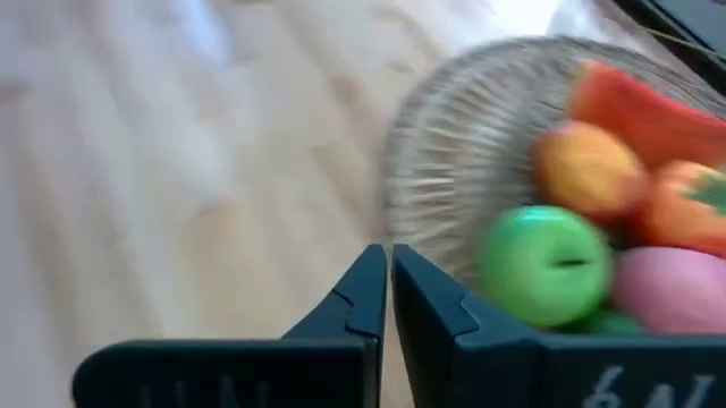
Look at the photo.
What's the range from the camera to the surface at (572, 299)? ~22.0 centimetres
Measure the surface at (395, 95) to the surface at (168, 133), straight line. ~22.4 centimetres
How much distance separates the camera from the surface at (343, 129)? ~35.5 centimetres
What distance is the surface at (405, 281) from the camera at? ~8.7 centimetres
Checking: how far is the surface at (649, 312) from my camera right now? ~22.7 centimetres
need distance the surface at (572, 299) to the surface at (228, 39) ~40.2 centimetres
